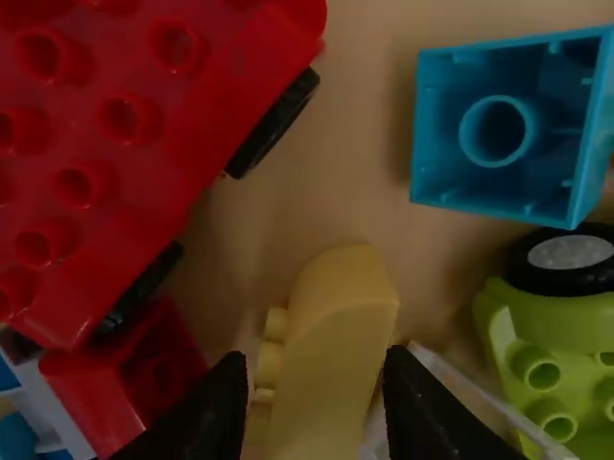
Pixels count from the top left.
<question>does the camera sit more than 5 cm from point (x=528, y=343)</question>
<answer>yes</answer>
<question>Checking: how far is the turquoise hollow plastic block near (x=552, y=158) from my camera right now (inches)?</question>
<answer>roughly 2.8 in</answer>
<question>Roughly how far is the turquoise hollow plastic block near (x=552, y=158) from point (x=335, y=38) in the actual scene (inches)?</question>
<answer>roughly 2.1 in</answer>
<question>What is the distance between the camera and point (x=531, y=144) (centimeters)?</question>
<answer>roughly 6.9 cm</answer>
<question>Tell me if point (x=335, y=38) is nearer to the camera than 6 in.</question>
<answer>yes</answer>
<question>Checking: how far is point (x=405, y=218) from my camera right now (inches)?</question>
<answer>roughly 3.8 in</answer>
